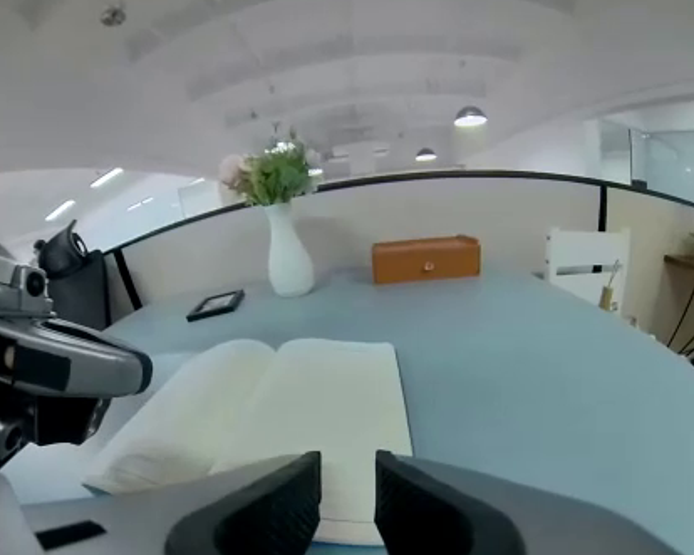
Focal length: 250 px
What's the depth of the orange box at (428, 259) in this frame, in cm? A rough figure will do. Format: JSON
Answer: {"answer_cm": 54}
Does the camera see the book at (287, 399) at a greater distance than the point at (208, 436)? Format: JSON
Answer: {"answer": true}
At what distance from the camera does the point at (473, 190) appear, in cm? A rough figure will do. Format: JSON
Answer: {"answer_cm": 72}
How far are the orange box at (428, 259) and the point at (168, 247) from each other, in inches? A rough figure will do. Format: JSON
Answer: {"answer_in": 32}
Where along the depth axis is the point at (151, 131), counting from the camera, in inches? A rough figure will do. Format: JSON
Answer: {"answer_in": 111}
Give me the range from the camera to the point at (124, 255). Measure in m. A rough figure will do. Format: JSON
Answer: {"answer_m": 0.79}
